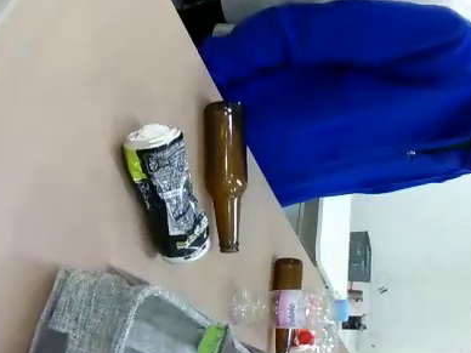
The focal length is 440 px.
Input: teleop here, will the silver can fit between the pads at 0.12 m open? Reply YES or NO.
Output: YES
Input: How long do you think the silver can is? In metres, please. Roughly is fine.
Output: approx. 0.14 m
Input: What's the range from the camera to the silver can? In metres, please. Roughly is fine.
Output: approx. 0.40 m
